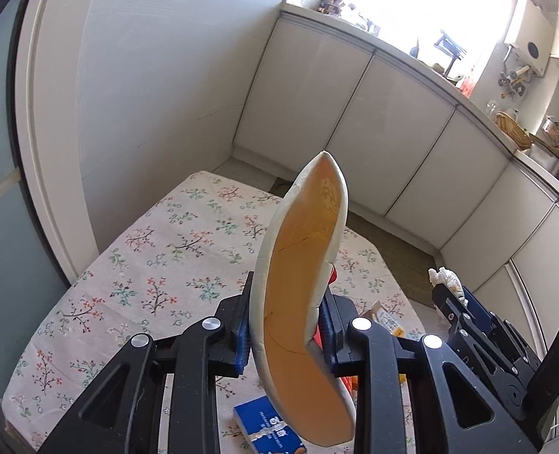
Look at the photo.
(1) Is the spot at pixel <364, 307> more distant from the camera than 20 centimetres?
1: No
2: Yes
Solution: 2
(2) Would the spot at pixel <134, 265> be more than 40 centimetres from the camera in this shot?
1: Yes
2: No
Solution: 2
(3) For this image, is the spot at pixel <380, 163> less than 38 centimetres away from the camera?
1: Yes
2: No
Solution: 2
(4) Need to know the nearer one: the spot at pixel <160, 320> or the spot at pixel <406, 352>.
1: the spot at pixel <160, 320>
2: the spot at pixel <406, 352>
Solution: 2
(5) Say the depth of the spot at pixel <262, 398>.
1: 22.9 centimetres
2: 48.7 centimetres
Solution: 1
